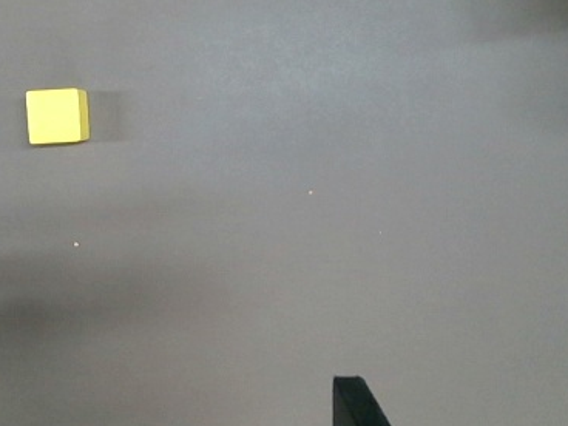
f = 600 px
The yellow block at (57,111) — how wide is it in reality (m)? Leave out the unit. 0.055
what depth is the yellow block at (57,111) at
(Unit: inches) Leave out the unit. 21.9
